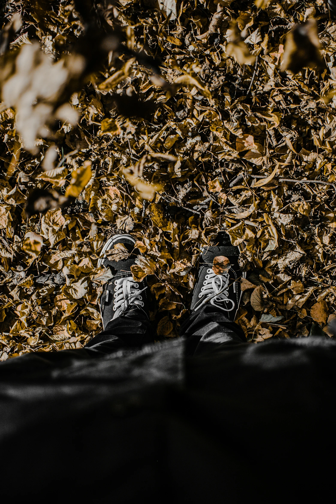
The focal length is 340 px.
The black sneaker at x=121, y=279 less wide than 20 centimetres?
yes
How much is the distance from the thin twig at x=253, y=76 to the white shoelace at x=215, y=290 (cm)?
46.5 centimetres
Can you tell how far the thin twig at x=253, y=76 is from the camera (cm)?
72.5 centimetres
